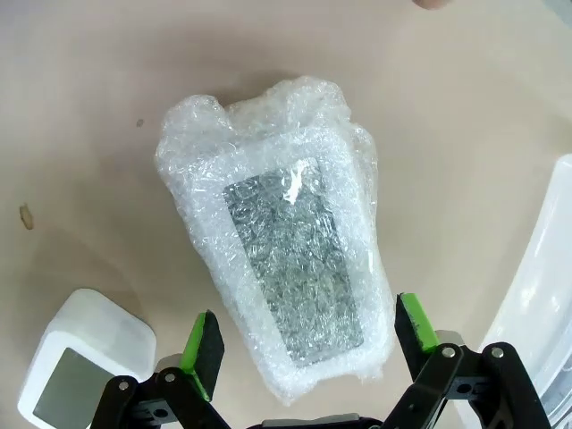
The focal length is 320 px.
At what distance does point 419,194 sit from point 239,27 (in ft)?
0.490

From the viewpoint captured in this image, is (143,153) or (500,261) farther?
(500,261)

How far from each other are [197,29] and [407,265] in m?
0.201

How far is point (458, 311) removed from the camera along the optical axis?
9.79 inches

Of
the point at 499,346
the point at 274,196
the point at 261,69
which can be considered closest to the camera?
the point at 499,346

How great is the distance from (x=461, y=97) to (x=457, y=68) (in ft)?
0.066

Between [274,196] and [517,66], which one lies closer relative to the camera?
[274,196]

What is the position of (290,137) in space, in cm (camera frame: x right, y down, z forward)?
(0.2, -3.1, 12.3)

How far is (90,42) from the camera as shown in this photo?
13.2 cm

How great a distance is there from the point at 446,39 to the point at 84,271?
27.4 centimetres

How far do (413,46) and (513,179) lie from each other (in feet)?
0.452

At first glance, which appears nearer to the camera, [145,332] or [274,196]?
[274,196]

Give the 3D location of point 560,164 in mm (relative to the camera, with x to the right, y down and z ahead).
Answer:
(252, -48, 214)

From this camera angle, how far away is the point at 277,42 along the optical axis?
0.502 feet

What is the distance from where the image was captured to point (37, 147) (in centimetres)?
14.4

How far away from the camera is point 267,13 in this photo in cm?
14.6

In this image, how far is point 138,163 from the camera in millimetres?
161

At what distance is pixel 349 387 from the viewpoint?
0.836 feet

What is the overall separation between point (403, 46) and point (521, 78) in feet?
0.377

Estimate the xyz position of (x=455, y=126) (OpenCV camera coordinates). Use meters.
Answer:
(0.113, -0.061, 0.188)

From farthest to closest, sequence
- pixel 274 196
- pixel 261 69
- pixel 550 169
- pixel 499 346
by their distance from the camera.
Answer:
pixel 550 169
pixel 261 69
pixel 274 196
pixel 499 346

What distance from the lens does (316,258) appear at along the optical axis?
14.3 cm

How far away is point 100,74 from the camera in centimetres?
14.0
